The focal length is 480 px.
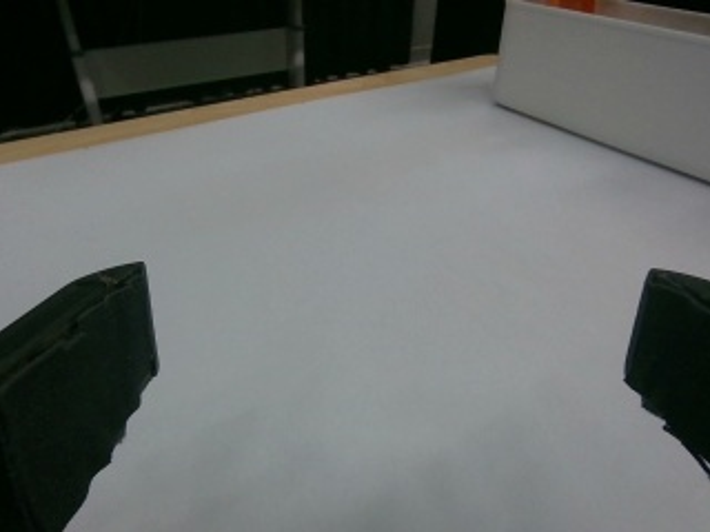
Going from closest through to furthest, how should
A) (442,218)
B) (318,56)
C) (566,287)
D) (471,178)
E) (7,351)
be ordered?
(7,351)
(566,287)
(442,218)
(471,178)
(318,56)

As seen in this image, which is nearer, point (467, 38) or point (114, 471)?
point (114, 471)

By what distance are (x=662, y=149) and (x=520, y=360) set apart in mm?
262

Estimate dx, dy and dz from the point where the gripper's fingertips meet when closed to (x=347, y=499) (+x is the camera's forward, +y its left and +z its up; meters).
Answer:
(0.049, 0.010, -0.072)

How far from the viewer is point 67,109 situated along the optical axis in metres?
1.94

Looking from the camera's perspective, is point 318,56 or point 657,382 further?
point 318,56

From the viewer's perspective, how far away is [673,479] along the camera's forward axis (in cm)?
17.4

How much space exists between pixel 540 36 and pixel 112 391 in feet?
1.48

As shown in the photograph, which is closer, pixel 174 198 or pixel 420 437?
pixel 420 437

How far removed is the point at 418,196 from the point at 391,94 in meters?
0.21

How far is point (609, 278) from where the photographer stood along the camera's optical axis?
0.878ft

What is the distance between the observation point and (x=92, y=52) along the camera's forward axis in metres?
1.48

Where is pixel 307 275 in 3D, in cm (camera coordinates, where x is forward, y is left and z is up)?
(25.7, 2.6, -0.5)

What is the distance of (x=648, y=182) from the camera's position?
1.189 feet

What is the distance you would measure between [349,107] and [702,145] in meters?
0.29

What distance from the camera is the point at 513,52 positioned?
44.1 cm

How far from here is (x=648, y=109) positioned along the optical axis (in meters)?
0.37

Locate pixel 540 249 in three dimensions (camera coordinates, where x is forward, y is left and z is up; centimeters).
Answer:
(28.7, -10.9, 1.0)

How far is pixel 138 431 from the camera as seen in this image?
179mm

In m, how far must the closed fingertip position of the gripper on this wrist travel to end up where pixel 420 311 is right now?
0.13

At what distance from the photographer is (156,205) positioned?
308 millimetres

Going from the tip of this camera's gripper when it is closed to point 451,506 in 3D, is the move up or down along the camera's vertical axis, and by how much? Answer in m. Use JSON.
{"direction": "down", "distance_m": 0.074}

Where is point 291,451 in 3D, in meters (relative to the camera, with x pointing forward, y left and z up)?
(0.176, 0.023, -0.068)

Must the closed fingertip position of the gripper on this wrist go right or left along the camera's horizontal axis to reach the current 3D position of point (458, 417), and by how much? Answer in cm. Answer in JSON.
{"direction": "right", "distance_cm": 3.3}

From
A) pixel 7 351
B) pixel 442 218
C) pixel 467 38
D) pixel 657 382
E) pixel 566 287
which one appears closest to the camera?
pixel 7 351

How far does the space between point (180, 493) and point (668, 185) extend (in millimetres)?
378

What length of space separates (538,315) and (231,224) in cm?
18.1
